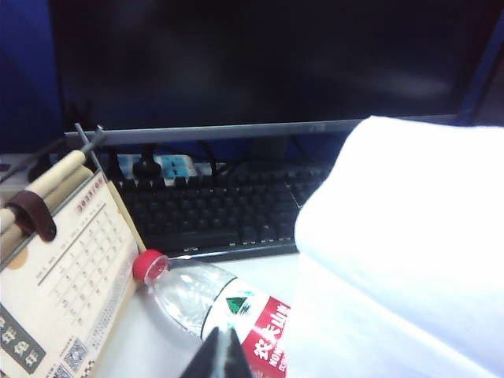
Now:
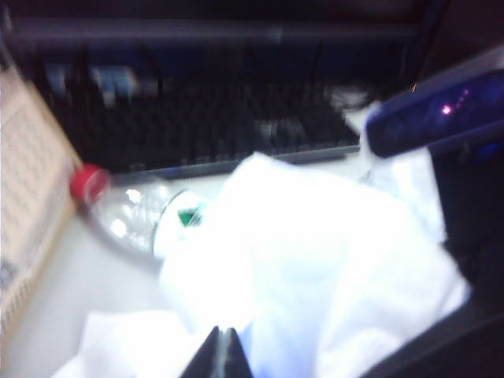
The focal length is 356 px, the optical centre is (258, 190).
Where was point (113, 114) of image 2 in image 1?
[172, 199]
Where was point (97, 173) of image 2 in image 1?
[158, 259]
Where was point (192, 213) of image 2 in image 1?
[241, 302]
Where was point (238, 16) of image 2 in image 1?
[285, 117]
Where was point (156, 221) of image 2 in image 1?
[208, 307]
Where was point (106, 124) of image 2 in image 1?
[166, 209]
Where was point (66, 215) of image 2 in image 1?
[128, 295]
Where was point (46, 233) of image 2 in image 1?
[111, 315]
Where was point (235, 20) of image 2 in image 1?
[282, 120]
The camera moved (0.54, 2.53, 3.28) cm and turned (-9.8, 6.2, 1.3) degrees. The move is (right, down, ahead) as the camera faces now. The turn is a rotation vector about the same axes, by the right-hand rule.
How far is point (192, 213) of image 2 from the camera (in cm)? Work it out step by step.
In image 1: (241, 302)
Lens distortion: small
Corrected for the turn = (241, 302) rotated by (9.8, -6.2, -1.3) degrees = (205, 239)
Parallax in y = 239 − 213 = 26 px
Pixels from centre = 239 − 190 = 49 px
Depth = (focal length × move down − pixels from centre × move ahead) / parallax = (356 × 2.53 − 49 × 3.28) / 26 = (900.68 − 160.72) / 26 = 739.96 / 26 = 28.5 cm
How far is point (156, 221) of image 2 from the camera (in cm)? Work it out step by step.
In image 1: (208, 307)
Lens distortion: small
Corrected for the turn = (208, 307) rotated by (9.8, -6.2, -1.3) degrees = (173, 246)
Parallax in y = 246 − 221 = 25 px
Pixels from centre = 246 − 190 = 56 px
Depth = (focal length × move down − pixels from centre × move ahead) / parallax = (356 × 2.53 − 56 × 3.28) / 25 = (900.68 − 183.68) / 25 = 717 / 25 = 28.7 cm
